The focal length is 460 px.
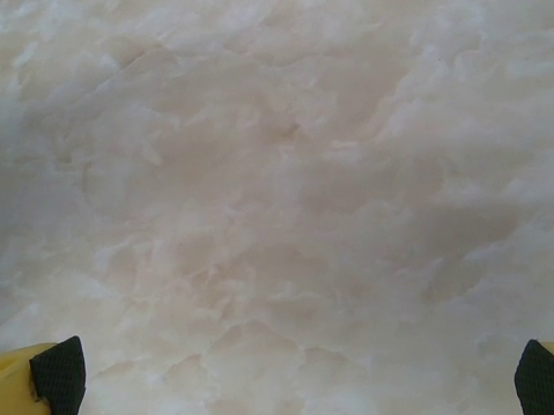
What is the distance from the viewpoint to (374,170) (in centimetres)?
22.4

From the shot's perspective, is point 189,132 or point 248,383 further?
point 189,132

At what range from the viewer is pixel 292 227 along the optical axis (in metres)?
0.23

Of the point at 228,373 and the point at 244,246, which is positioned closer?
the point at 228,373

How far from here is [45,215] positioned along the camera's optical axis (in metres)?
0.29

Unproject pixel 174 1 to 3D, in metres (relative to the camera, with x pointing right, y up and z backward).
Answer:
(-0.074, 0.148, -0.325)

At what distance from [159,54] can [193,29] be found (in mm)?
29

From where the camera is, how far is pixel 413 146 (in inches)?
8.74

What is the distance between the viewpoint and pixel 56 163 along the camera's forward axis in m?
0.30

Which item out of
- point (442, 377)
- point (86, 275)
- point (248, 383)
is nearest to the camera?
point (442, 377)

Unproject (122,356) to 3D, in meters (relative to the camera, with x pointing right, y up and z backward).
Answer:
(-0.078, -0.075, -0.233)

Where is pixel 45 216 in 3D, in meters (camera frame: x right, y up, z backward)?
(-0.144, -0.006, -0.288)

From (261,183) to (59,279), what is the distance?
0.13m

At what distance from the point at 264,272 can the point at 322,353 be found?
48 mm

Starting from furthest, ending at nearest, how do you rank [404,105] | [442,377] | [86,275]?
[86,275]
[404,105]
[442,377]

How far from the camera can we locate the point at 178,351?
8.82 inches

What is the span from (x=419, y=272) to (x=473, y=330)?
3.2 cm

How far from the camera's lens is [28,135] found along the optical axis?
12.71 inches

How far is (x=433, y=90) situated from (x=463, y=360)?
131 millimetres

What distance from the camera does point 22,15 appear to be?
38.5cm

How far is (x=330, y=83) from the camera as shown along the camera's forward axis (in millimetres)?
252

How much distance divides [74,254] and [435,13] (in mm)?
248

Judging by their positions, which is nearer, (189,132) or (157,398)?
(157,398)
